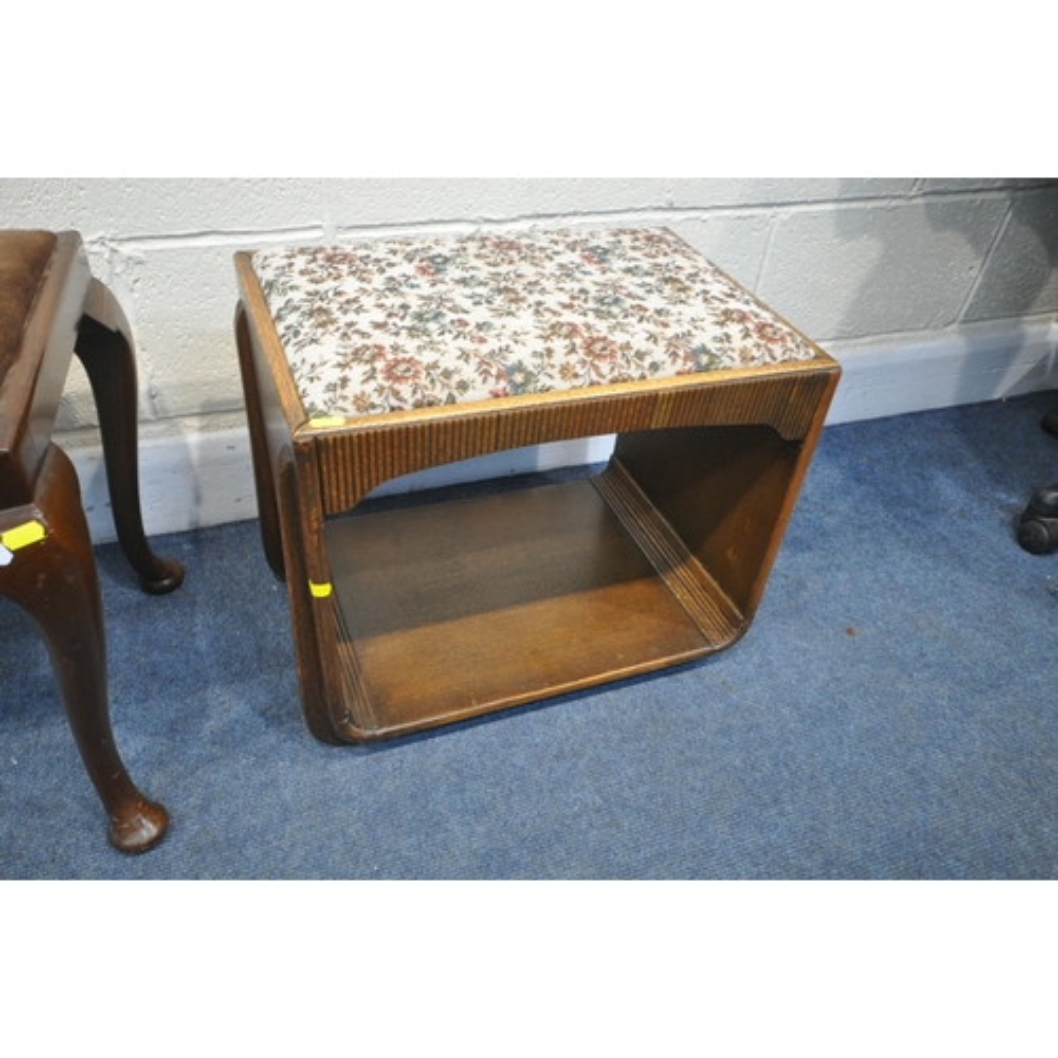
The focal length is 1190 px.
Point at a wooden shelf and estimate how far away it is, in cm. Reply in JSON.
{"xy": [513, 602], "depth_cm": 136.2}
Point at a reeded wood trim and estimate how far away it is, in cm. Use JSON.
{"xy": [557, 424], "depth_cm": 102.7}
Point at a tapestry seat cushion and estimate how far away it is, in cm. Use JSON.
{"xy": [508, 318], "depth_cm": 105.7}
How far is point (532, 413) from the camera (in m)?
1.010
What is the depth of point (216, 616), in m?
1.343
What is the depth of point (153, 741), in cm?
120.0
